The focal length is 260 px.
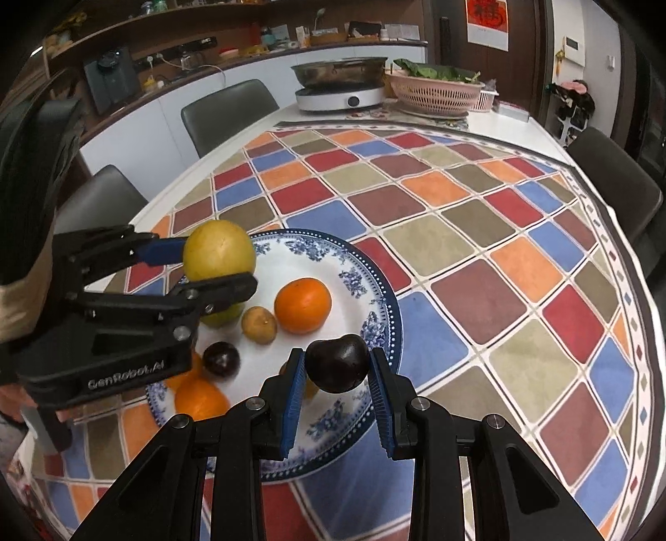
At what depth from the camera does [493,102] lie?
0.572 metres

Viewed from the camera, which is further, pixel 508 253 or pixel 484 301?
pixel 508 253

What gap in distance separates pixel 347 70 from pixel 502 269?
55.1 centimetres

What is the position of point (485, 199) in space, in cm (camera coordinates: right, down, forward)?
(18.7, -11.0, 27.0)

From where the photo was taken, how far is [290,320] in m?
0.170

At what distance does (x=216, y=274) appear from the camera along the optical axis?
0.137 meters

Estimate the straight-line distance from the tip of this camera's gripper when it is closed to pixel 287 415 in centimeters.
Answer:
5.9

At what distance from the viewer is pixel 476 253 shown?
21.9cm

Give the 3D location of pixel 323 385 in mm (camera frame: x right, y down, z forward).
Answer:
(-6, 45, 111)

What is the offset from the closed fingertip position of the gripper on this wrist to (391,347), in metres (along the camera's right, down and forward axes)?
(0.035, 0.003, 0.032)

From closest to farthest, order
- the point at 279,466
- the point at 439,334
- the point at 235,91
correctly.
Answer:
the point at 279,466 → the point at 439,334 → the point at 235,91

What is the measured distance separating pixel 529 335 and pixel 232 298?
217 mm

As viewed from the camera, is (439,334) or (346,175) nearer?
(439,334)

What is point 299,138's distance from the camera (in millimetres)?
454

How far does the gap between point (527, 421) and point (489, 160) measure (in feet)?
1.299

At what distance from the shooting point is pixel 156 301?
0.088m

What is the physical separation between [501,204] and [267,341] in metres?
0.306

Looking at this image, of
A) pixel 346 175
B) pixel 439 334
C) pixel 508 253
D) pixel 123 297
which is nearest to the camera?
pixel 123 297

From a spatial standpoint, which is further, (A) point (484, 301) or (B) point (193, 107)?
(B) point (193, 107)

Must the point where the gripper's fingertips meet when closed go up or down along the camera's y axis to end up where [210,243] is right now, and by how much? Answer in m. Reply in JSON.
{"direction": "up", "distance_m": 0.062}

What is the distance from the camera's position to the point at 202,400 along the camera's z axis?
0.130 meters

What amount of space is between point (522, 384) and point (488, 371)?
0.104 ft

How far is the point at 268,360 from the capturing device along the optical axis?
0.178m

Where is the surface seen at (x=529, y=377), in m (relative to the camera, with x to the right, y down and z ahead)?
(0.144, 0.068, 0.143)

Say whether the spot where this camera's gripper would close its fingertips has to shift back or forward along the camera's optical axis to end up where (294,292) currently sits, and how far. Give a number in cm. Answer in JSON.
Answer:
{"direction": "forward", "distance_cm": 4.3}

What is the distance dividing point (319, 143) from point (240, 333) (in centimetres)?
37.8

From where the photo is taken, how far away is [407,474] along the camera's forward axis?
0.400 ft
